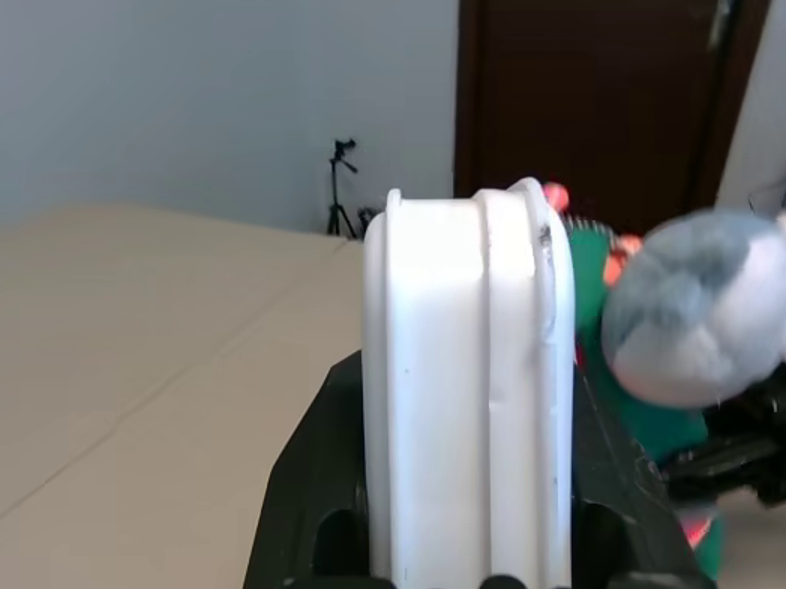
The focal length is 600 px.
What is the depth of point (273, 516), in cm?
7.8
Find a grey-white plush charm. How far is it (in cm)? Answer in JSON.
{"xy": [707, 306], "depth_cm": 19.0}
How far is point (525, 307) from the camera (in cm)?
7.8
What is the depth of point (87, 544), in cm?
39.4
